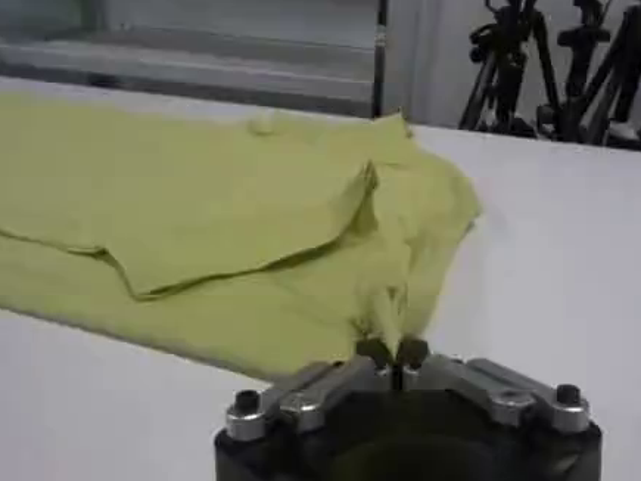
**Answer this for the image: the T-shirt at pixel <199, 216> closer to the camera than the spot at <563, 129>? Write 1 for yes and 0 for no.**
1

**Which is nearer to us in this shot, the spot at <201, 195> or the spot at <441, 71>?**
the spot at <201, 195>

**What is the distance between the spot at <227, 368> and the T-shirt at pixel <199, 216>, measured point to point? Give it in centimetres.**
15.1cm

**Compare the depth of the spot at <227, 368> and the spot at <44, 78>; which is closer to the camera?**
the spot at <227, 368>

